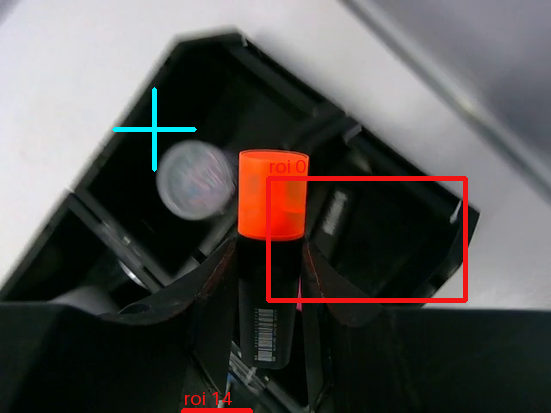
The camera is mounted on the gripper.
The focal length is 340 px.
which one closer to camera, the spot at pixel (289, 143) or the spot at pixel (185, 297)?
the spot at pixel (185, 297)

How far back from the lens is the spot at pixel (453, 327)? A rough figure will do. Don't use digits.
three centimetres

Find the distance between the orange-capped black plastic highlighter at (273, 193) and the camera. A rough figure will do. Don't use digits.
thirteen centimetres

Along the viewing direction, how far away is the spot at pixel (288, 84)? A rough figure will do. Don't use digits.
twenty-six centimetres

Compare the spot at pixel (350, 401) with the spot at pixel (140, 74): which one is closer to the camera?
the spot at pixel (350, 401)

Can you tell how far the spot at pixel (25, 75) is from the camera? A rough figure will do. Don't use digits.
thirty-eight centimetres

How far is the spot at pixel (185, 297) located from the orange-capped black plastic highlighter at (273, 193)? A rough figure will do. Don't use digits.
five centimetres

